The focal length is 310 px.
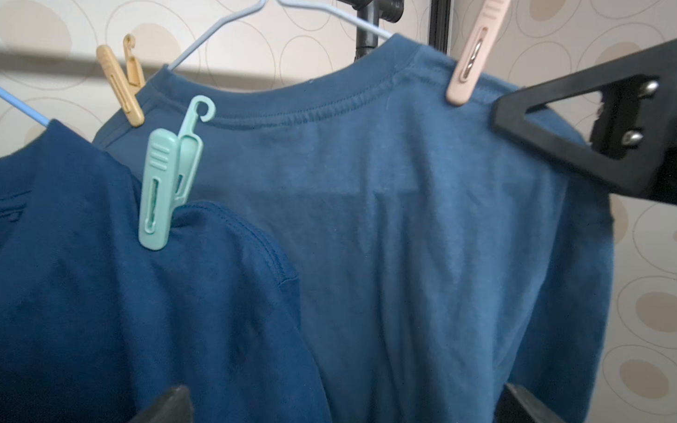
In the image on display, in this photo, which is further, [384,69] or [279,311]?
[384,69]

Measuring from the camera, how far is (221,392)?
0.502 feet

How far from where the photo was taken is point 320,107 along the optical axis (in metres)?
0.19

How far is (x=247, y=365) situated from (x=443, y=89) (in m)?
0.18

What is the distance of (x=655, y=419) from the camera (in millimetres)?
470

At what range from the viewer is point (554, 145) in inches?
6.22

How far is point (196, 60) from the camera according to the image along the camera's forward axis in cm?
43.7

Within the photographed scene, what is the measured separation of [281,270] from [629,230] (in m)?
0.58

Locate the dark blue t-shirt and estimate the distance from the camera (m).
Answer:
[61,315], 0.164 m

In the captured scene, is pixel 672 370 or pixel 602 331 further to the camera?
pixel 672 370

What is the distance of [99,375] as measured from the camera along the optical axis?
0.552 feet

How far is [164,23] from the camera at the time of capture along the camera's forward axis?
1.346 feet

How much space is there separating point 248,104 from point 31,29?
32.7 centimetres

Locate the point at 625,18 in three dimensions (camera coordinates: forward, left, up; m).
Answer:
(0.470, -0.431, 0.271)

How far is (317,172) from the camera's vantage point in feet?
0.61

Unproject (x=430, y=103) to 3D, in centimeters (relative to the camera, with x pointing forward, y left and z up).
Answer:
(18.1, -5.3, 5.8)

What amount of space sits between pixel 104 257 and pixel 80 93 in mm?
318

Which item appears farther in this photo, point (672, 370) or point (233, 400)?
point (672, 370)
